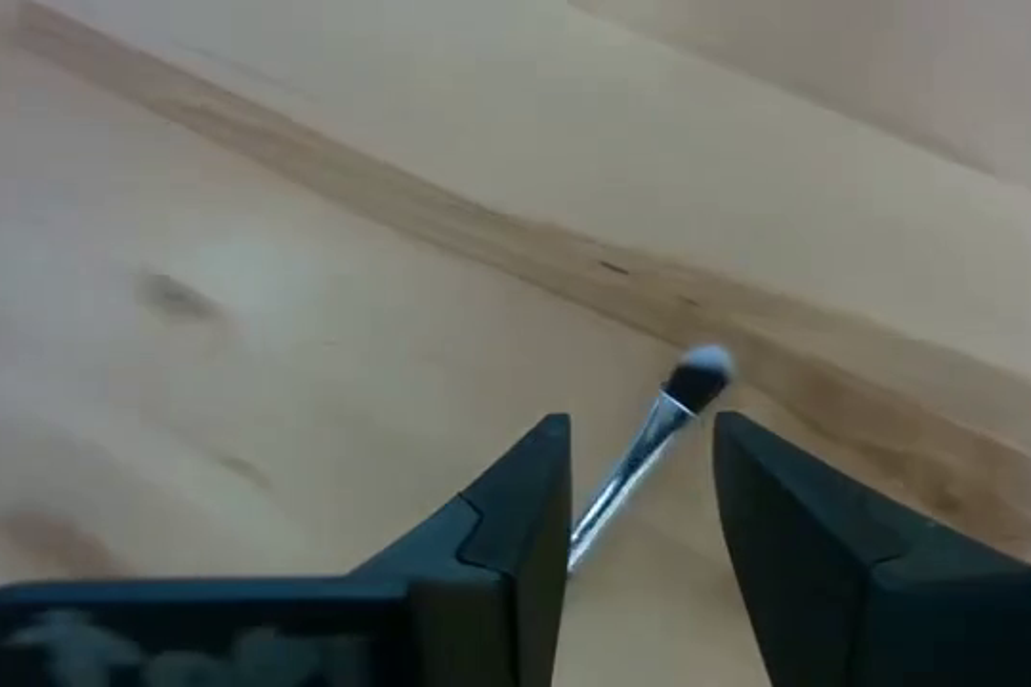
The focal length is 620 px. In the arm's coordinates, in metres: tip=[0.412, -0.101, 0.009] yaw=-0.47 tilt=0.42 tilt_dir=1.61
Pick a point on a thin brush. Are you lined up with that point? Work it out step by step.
Thin brush: at (659, 430)
Spot straight below the gripper: (662, 431)
Gap right in the image ≈ 0.000 m
Gap up in the image ≈ 0.001 m
Image right, in the arm's axes = (cos(yaw), sin(yaw)) = (cos(-0.47), sin(-0.47)) = (0.892, -0.453)
Image up, in the arm's axes = (-sin(yaw), cos(yaw)) = (0.453, 0.892)
Move = gap right × image right + gap up × image up = 0.000 × (0.892, -0.453) + 0.001 × (0.453, 0.892) = (0.000, 0.001) m
Goal = tip + move = (0.412, -0.101) + (0.000, 0.001) = (0.412, -0.100) m
Length of the move = √(0.000² + 0.001²) = 0.001 m
Lined up (within 0.02 m)? 0.001 < 0.02, so yes
